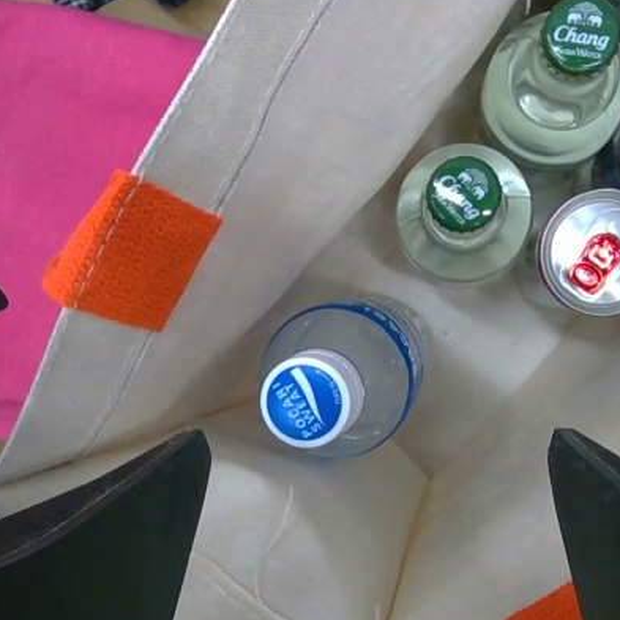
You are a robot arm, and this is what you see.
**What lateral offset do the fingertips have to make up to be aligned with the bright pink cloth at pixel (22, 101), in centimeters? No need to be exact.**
23 centimeters to the left

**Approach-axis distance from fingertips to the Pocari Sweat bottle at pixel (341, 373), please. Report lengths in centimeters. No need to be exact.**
Approximately 4 centimeters

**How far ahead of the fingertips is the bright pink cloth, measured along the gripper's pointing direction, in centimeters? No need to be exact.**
Approximately 29 centimeters

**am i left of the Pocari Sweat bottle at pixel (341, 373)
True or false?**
False

